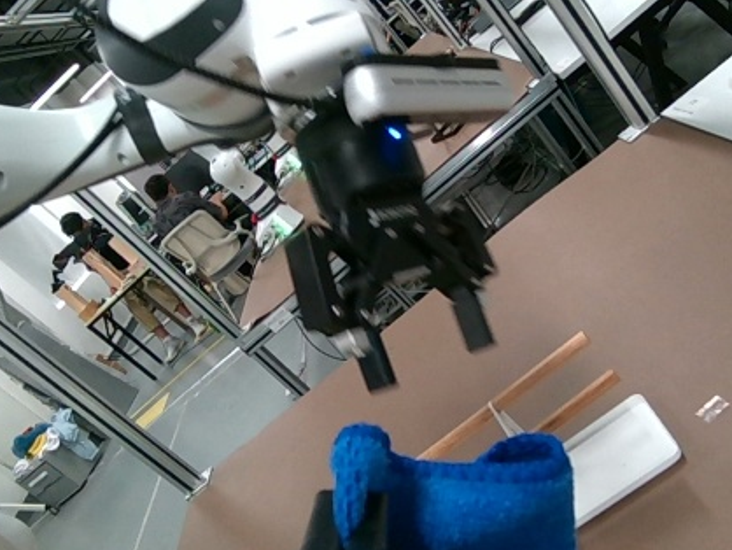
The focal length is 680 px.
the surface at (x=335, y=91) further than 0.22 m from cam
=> yes
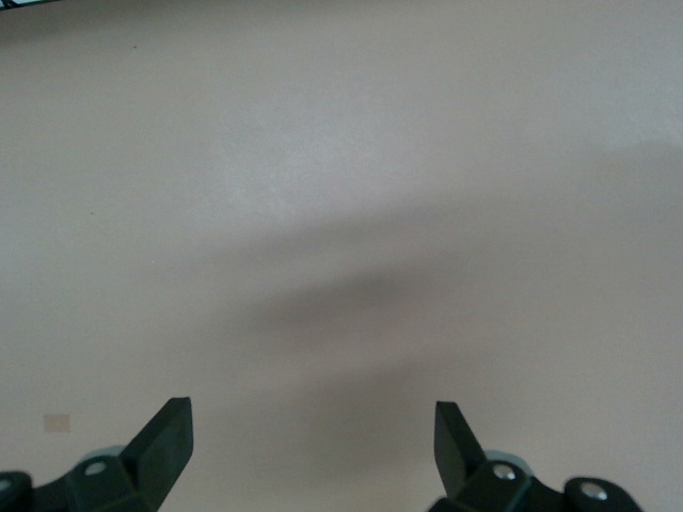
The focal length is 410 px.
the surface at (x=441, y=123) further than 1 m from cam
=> no
